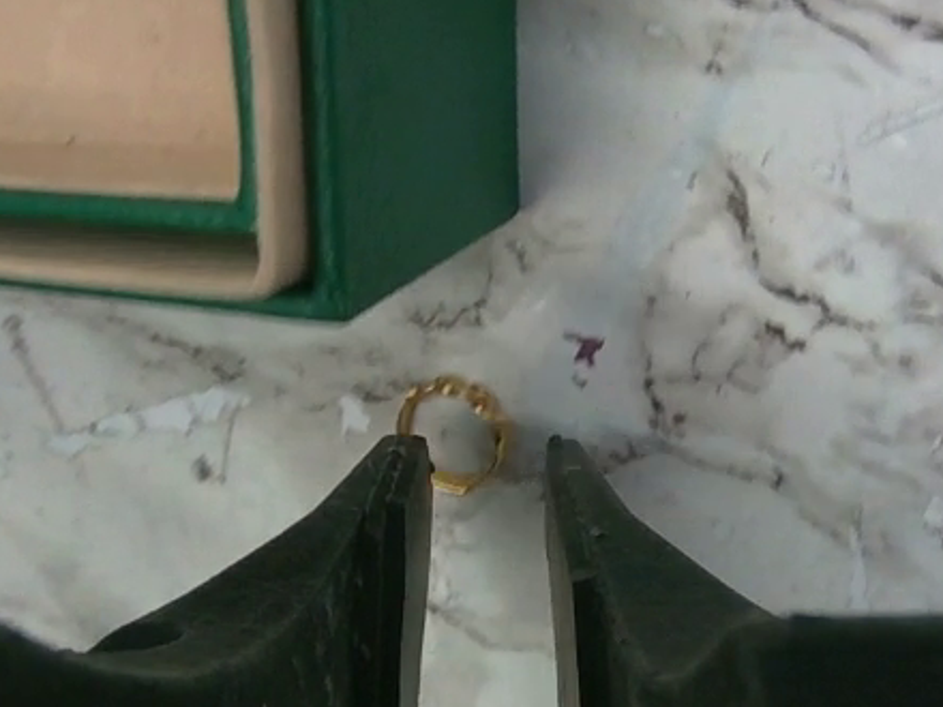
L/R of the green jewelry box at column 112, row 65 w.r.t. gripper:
left
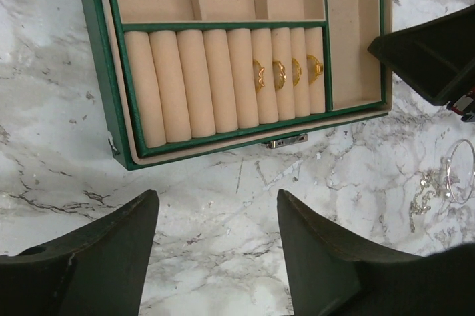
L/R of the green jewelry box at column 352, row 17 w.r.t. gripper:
right
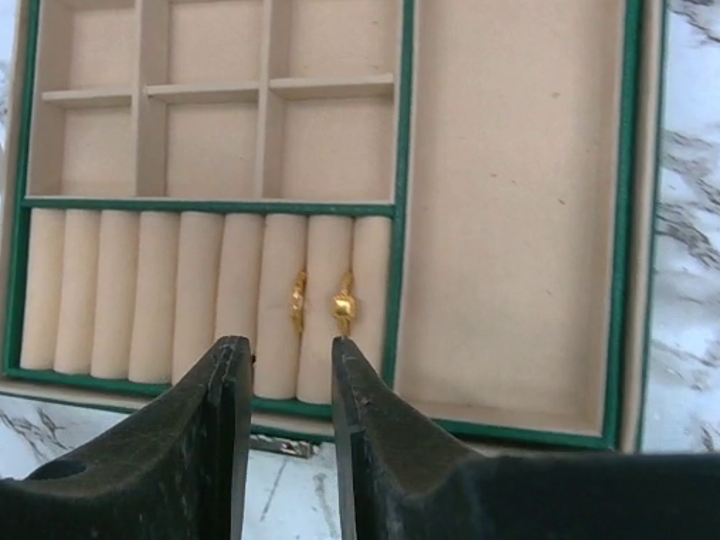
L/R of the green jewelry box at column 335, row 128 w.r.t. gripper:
right
